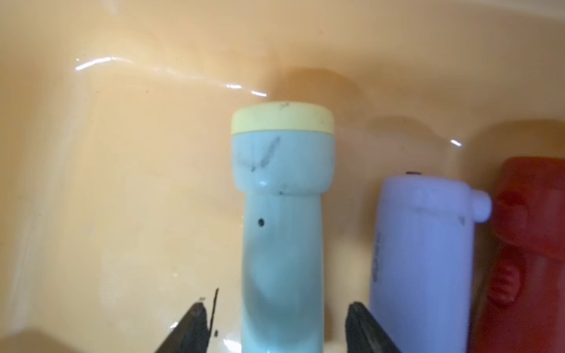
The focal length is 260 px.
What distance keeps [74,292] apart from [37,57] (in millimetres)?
127

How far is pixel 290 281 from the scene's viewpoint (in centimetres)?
9.7

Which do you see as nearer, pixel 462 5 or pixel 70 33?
pixel 462 5

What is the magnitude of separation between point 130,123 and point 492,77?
0.568 feet

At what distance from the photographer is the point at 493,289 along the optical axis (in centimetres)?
10.6

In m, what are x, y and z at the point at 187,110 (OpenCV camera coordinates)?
(-0.054, -0.035, 0.148)

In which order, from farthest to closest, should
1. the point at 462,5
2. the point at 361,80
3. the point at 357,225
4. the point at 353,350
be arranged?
the point at 357,225, the point at 361,80, the point at 353,350, the point at 462,5

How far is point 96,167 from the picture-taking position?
0.16 metres

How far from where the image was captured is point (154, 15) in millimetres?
111

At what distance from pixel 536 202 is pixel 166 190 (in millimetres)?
169

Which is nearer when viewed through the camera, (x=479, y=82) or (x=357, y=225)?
(x=479, y=82)

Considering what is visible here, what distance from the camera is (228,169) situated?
0.14 metres

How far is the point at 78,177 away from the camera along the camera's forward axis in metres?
0.16

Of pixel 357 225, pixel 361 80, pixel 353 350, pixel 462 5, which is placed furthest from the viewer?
pixel 357 225

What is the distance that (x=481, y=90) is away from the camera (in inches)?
3.79

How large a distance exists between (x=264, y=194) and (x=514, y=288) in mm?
99

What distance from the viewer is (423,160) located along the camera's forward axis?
13.1cm

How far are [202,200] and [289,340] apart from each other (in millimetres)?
83

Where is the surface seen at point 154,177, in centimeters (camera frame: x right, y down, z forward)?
(-7.5, 0.0, 15.2)

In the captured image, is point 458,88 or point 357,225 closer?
point 458,88

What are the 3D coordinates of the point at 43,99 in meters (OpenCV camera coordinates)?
(-0.138, -0.041, 0.147)

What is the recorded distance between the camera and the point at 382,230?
108mm

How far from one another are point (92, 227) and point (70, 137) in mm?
54
